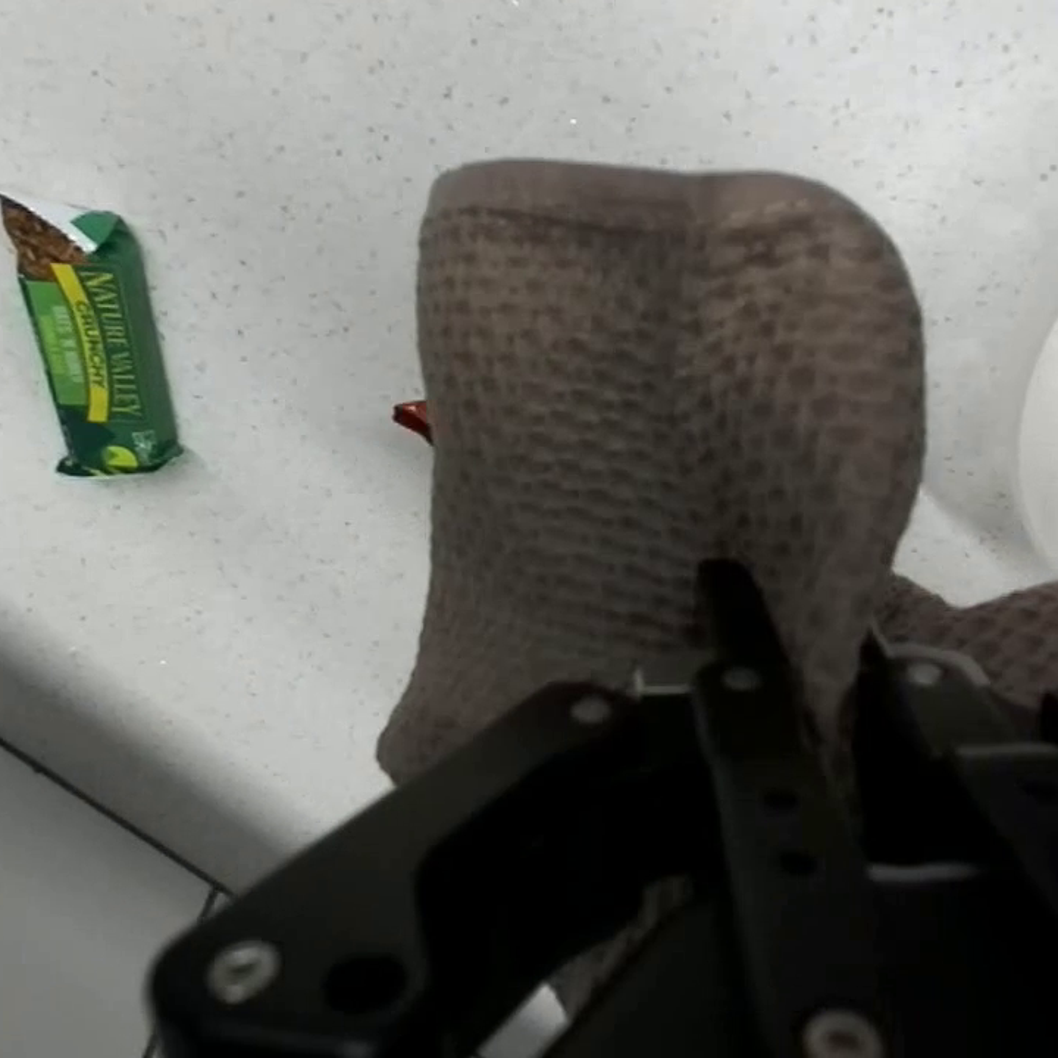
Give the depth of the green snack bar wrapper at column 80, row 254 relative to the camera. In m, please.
approximately 0.403 m
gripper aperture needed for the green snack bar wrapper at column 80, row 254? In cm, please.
approximately 4.4 cm
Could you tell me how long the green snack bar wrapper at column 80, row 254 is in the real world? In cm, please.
approximately 11.1 cm
